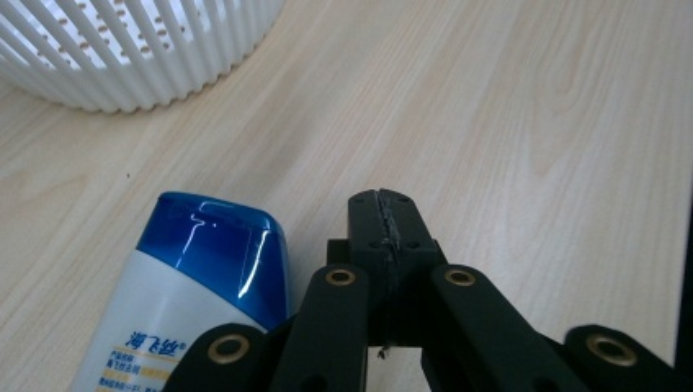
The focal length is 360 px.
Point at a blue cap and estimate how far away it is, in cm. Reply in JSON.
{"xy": [213, 237], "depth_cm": 10.1}
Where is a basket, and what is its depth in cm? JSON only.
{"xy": [108, 56], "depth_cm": 11.8}
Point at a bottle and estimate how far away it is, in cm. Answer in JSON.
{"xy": [203, 281], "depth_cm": 9.6}
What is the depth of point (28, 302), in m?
0.124
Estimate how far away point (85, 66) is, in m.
0.119
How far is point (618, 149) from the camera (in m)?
0.171
